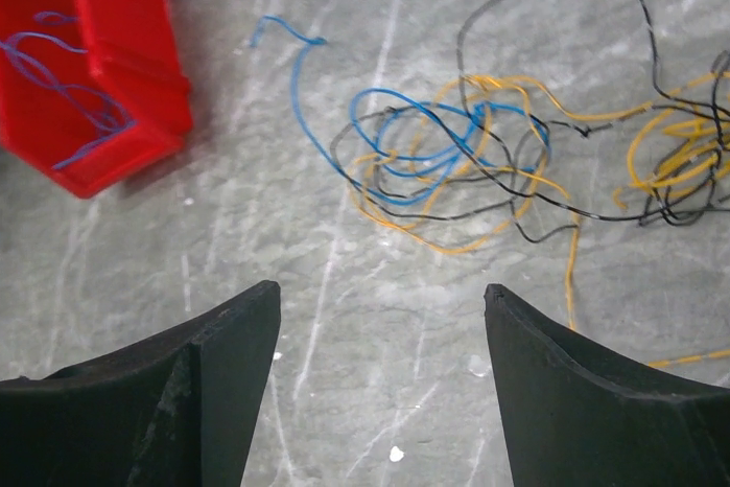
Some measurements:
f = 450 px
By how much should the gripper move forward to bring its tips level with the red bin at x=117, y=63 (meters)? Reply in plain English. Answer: Still 0.193m.
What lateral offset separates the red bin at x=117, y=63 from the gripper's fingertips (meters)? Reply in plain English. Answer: Looks like 0.179m left.
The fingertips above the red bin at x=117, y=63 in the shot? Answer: No.
